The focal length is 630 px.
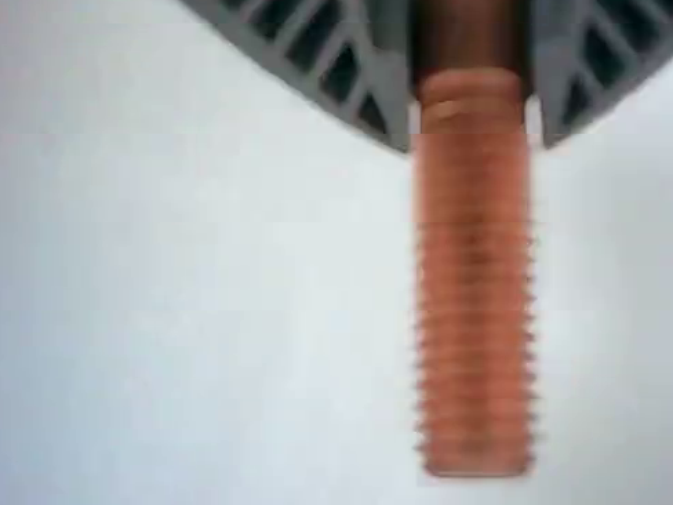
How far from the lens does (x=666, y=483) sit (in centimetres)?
18.8

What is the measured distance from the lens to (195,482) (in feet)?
0.59

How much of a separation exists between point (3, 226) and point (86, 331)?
3.3 cm

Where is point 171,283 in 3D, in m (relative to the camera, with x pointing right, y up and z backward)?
(-0.041, -0.008, -0.153)

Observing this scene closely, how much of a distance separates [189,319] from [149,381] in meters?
0.02

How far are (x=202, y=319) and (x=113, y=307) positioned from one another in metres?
0.02

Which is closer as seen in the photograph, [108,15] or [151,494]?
[108,15]

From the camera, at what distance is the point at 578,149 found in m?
0.14

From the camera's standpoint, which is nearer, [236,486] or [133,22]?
[133,22]

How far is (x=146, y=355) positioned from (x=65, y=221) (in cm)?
4.1

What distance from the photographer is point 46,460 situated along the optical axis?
17.3 cm

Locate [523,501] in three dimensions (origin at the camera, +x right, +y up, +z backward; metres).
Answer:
(0.054, -0.073, -0.188)

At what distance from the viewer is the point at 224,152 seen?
140 millimetres

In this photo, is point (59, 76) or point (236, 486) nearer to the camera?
point (59, 76)

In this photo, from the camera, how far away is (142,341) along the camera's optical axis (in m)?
0.16

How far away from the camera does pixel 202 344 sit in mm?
160

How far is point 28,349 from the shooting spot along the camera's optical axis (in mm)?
158
